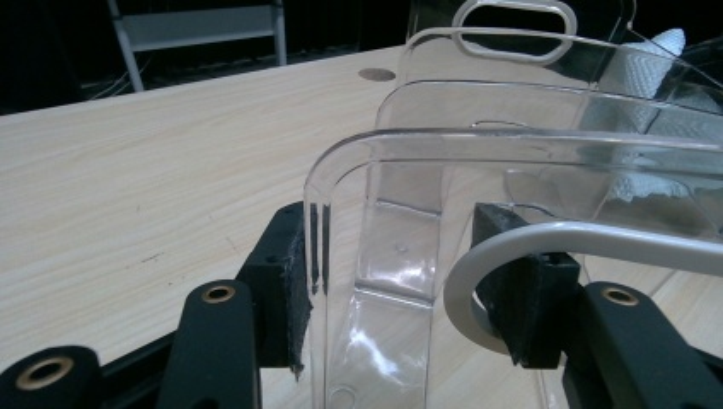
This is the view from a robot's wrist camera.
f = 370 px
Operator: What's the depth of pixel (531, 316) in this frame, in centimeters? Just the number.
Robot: 7
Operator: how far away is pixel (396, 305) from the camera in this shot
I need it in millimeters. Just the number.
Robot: 211
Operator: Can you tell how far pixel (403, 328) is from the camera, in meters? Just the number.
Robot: 0.20
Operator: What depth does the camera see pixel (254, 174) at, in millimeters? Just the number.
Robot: 300
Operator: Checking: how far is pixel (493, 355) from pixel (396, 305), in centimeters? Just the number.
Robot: 6
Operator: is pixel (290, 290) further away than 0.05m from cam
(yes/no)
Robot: Yes.
